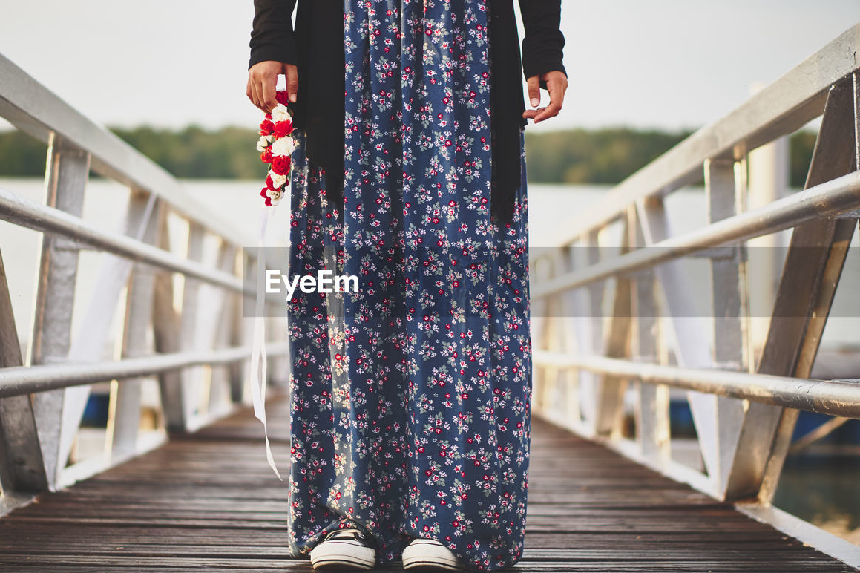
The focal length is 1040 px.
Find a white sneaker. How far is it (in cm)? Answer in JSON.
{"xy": [344, 551], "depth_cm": 155.9}
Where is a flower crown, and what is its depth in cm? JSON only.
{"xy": [276, 148], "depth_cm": 165.8}
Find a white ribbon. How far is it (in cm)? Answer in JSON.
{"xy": [262, 340], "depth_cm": 169.0}
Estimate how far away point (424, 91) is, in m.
1.638
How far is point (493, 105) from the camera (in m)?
1.671
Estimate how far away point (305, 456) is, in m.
1.661
